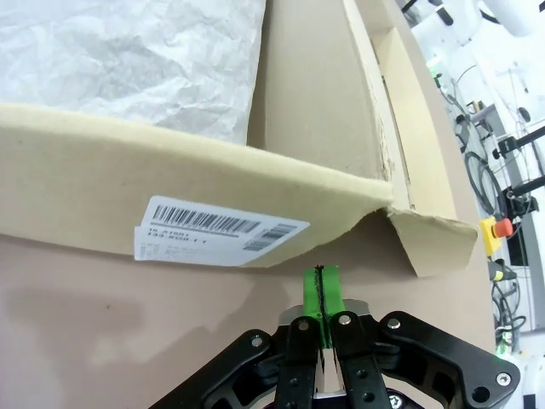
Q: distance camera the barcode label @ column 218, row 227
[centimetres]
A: 9.3
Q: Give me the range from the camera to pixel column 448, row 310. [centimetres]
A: 27.8
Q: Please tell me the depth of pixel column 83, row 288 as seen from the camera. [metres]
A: 0.133
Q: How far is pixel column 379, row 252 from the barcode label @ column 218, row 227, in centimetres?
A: 18.5
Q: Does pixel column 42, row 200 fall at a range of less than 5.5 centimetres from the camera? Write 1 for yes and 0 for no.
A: 0
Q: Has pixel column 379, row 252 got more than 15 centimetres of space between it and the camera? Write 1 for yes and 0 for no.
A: 1
